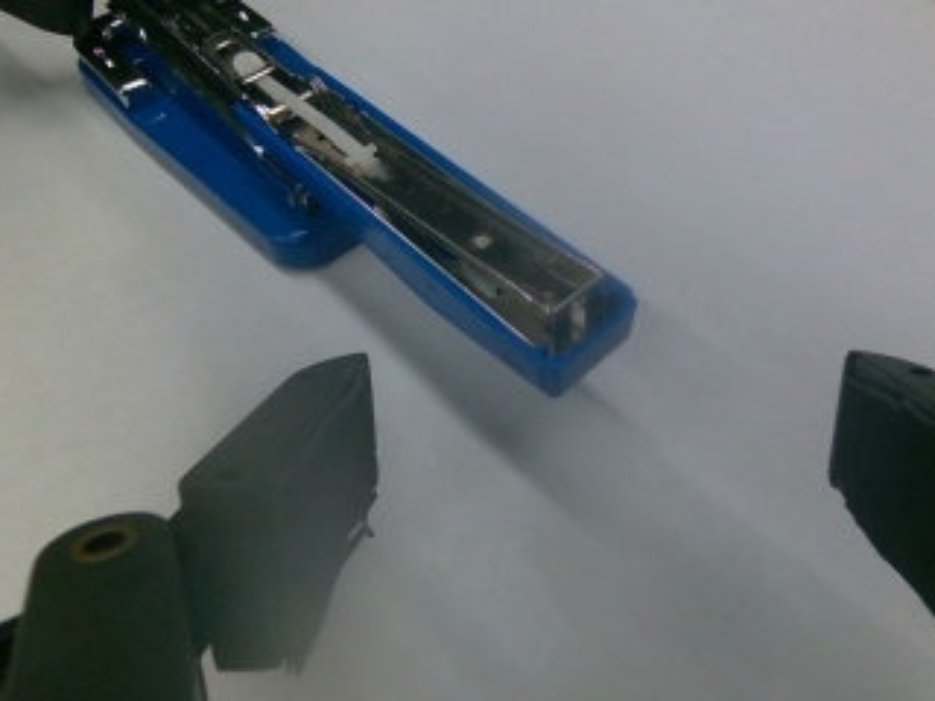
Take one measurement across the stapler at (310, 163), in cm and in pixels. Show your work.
Physical size: about 4.7 cm
Edge pixels: (252, 242), (360, 97)
Size in pixels = sqrt((360 - 252)^2 + (242 - 97)^2) = 181 px
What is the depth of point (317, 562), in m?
0.072
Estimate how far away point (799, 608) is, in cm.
12.2
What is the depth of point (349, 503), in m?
0.082
